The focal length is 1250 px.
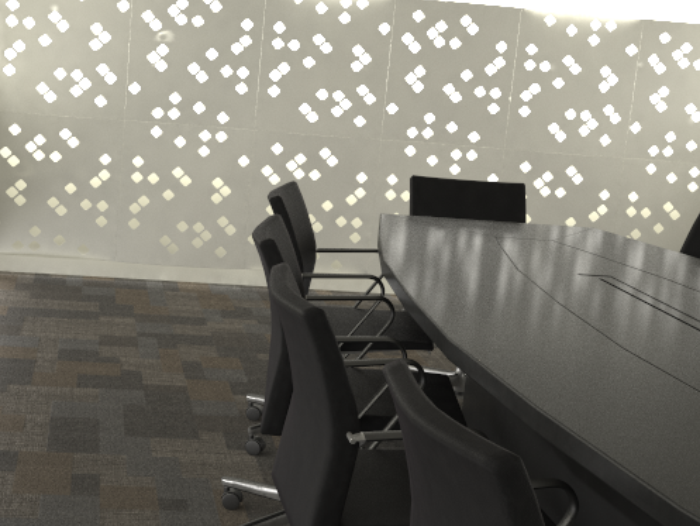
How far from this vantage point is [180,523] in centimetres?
304

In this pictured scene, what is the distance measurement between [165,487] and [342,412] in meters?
1.29

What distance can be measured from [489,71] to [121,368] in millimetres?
2578

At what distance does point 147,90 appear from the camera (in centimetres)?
560

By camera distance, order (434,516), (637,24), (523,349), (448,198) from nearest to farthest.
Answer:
(434,516) → (523,349) → (448,198) → (637,24)

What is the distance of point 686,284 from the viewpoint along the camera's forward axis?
3.30m

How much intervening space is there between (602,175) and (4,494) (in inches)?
148

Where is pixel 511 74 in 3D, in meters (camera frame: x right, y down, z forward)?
(0.75, -0.88, 5.91)

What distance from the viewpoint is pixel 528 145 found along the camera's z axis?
5979 millimetres

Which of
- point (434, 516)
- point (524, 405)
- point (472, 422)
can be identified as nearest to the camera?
point (434, 516)

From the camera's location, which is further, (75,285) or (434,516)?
(75,285)

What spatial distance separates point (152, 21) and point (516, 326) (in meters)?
3.56

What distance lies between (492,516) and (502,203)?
119 inches

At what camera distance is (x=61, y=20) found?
546 cm

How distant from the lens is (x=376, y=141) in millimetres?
5839

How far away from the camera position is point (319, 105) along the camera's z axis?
18.8 feet

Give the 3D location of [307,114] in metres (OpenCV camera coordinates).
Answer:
(-0.20, -0.68, 5.74)

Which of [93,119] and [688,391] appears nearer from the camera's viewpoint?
[688,391]

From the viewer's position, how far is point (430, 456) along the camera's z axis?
5.21 feet

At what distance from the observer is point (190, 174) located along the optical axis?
570 centimetres

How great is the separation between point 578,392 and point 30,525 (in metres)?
1.46

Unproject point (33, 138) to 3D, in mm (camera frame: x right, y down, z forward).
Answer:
(-1421, -557, 5516)

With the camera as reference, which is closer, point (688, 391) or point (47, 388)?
point (688, 391)
